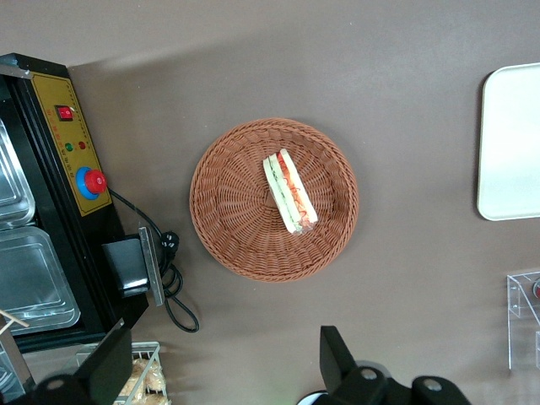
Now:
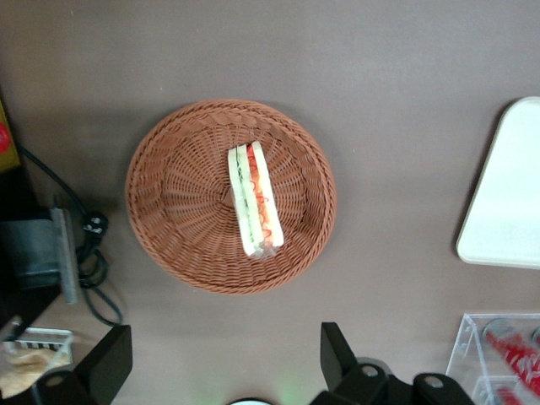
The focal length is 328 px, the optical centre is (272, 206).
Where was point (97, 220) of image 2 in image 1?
[170, 237]
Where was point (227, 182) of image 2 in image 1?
[266, 187]
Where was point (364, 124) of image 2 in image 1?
[367, 119]
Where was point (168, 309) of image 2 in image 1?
[235, 310]
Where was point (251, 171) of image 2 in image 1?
[283, 171]
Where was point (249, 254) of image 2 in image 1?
[292, 232]
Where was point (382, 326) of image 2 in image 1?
[430, 298]
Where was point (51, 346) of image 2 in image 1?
[144, 355]
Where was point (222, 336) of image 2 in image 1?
[285, 329]
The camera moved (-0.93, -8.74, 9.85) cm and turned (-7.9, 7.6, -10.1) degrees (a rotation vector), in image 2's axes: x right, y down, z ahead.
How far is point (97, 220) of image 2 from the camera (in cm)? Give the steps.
In image 1: (170, 237)
Lens distortion: small
Without the rotation = (170, 237) rotated by (7.9, -7.6, 10.1) degrees = (120, 169)
Parallax in y = 169 - 220 = -51 px
Pixels from centre = 169 - 206 = -37 px
Depth = (focal length * move down - pixels from centre * move ahead) / parallax = (328 * (-8.74) - (-37) * 9.85) / (-51) = (-2866.72 - (-364.45)) / (-51) = -2502.27 / (-51) = 49.1 cm
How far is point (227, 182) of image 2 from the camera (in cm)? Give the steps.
In image 1: (266, 187)
Lens distortion: small
Without the rotation = (266, 187) rotated by (7.9, -7.6, 10.1) degrees = (229, 136)
Parallax in y = 136 - 182 = -46 px
Pixels from centre = 136 - 206 = -70 px
Depth = (focal length * move down - pixels from centre * move ahead) / parallax = (328 * (-8.74) - (-70) * 9.85) / (-46) = (-2866.72 - (-689.5)) / (-46) = -2177.22 / (-46) = 47.3 cm
